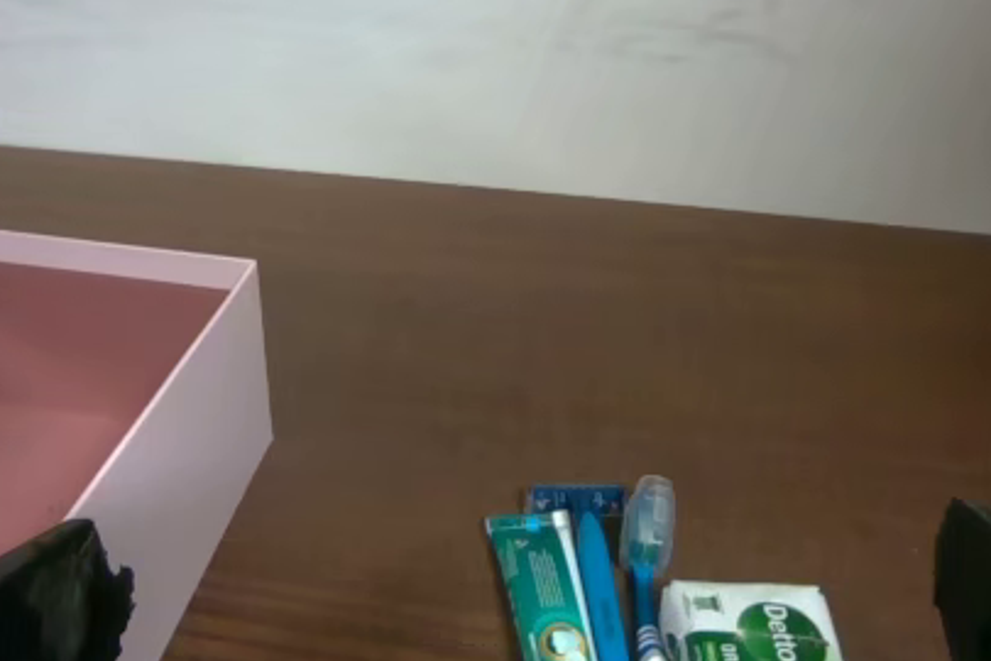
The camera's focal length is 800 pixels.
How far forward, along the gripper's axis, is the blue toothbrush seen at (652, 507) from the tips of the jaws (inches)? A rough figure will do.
Approx. 7 inches
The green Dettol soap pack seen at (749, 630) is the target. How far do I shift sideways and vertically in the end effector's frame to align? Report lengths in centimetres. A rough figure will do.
8 centimetres right, 14 centimetres down
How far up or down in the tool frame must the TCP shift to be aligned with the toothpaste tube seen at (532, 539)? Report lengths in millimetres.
150 millimetres down
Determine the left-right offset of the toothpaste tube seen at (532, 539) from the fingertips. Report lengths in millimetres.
15 millimetres right
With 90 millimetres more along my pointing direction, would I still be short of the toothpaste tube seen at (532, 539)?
Yes
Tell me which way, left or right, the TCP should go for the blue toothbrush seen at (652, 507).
Right
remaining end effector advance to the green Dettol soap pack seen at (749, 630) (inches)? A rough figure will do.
Approx. 4 inches
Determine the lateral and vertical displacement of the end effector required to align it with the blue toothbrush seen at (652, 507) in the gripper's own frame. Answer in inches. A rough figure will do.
2 inches right, 5 inches down
